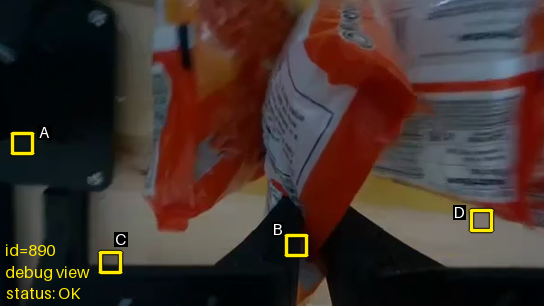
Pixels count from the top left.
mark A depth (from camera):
195 millimeters.
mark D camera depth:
283 millimeters.
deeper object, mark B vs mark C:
Mark C.
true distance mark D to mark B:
293 millimeters.
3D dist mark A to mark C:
126 millimeters.
